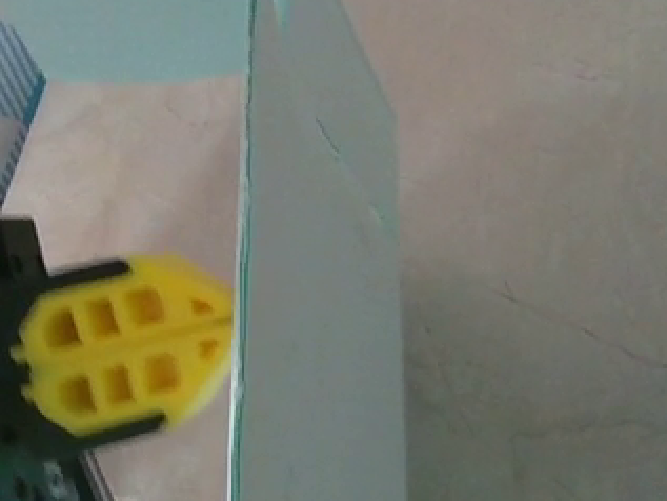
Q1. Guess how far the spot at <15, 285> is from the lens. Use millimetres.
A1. 216 millimetres

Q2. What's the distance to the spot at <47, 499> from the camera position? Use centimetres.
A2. 23.6 centimetres

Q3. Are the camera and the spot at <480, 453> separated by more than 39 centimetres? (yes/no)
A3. no

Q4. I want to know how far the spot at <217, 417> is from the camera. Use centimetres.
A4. 42.8 centimetres

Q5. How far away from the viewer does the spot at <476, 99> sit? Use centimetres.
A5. 33.7 centimetres

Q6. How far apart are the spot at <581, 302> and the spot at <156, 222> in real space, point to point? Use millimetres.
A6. 302 millimetres

